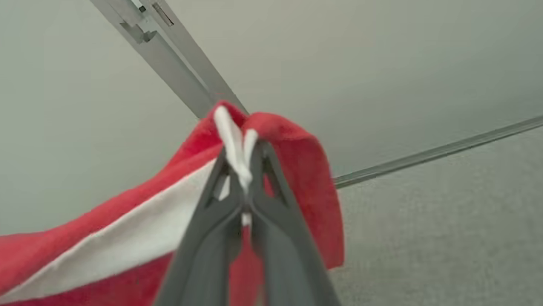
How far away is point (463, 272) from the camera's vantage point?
23.6 cm

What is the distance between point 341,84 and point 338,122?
7.0cm

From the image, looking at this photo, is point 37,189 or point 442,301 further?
point 37,189

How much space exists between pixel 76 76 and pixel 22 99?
115 millimetres

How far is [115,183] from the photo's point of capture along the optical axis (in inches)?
27.26

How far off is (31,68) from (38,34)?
67 millimetres

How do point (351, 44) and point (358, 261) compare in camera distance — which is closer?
point (358, 261)

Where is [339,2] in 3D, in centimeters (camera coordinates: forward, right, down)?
(44.2, 8.2, -18.3)

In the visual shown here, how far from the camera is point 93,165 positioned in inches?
25.89

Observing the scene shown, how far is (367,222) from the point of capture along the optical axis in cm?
29.3

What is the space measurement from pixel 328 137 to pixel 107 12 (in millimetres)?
375

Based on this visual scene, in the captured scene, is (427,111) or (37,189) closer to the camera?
(427,111)

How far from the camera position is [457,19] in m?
0.460

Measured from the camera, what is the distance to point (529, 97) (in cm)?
54.0

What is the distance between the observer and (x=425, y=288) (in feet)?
0.785

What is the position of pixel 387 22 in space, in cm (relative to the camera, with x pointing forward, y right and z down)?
(46.2, 14.4, -16.3)

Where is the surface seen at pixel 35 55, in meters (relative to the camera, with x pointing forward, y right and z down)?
(0.491, -0.346, -0.142)

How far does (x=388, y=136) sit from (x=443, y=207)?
33.3cm

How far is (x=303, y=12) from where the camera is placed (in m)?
0.452

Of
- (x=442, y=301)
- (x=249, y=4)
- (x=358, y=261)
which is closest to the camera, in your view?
(x=442, y=301)

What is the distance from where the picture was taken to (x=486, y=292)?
0.733 feet

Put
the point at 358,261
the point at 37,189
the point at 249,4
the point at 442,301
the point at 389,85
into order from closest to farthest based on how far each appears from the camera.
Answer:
1. the point at 442,301
2. the point at 358,261
3. the point at 249,4
4. the point at 389,85
5. the point at 37,189

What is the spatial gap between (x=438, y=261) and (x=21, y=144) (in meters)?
0.679
